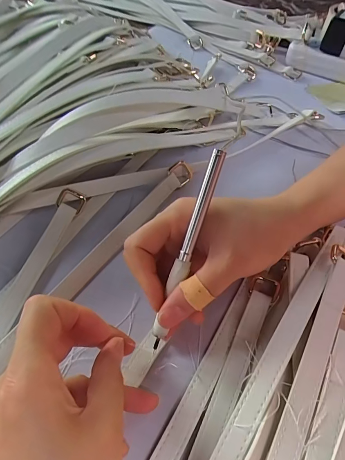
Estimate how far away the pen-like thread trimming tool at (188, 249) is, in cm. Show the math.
Edge pixels: (222, 149), (154, 345)
Physical size parallel to the image plane: about 13.5 cm
Size in pixels = sqrt((222 - 154)^2 + (345 - 149)^2) = 207 px
Focal length: about 320 px
Depth = focal length * physical size / size in pixels = 320 * 13.5 / 207 = 20.9 cm
